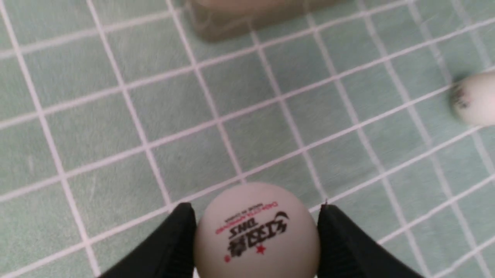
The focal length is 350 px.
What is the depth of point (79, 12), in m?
0.21
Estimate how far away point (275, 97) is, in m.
0.23
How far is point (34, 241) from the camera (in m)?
0.18
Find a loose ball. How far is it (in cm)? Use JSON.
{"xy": [474, 99], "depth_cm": 25.8}
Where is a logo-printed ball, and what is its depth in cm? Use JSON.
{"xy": [257, 231], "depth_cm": 9.6}
